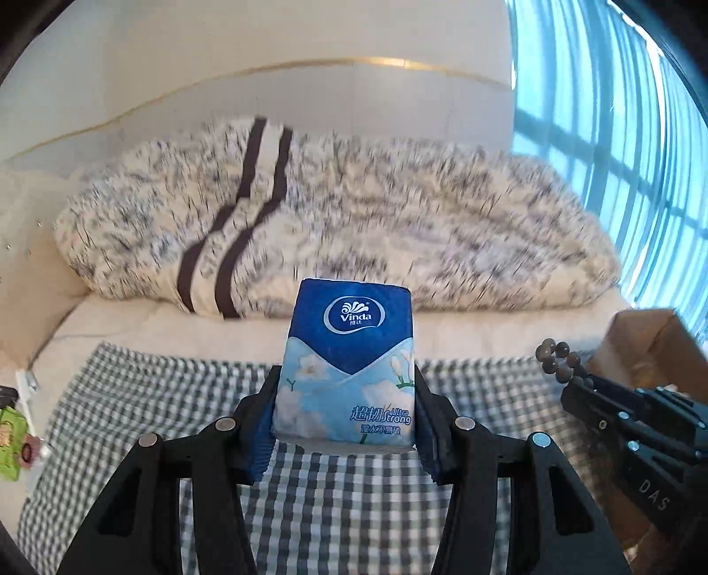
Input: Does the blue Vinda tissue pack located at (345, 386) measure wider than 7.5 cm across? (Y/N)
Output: N.
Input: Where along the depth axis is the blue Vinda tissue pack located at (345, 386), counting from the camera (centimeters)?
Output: 9
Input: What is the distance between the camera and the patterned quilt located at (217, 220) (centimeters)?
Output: 56
